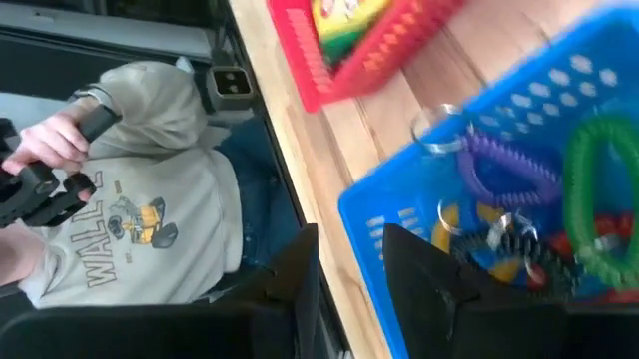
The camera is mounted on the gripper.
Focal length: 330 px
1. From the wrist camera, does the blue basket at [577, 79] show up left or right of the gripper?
For the blue basket at [577, 79], it's right.
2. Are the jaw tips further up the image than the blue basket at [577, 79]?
No.
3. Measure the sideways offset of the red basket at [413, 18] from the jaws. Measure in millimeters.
Probably 34 millimeters right.
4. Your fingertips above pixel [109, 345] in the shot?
Yes.
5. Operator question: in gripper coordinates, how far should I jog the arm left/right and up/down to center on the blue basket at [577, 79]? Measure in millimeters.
Move 79 millimeters right and 50 millimeters up.
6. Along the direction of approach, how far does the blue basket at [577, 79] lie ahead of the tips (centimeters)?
Roughly 2.6 centimeters.
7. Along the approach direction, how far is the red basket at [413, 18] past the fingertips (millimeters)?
Around 89 millimeters forward.
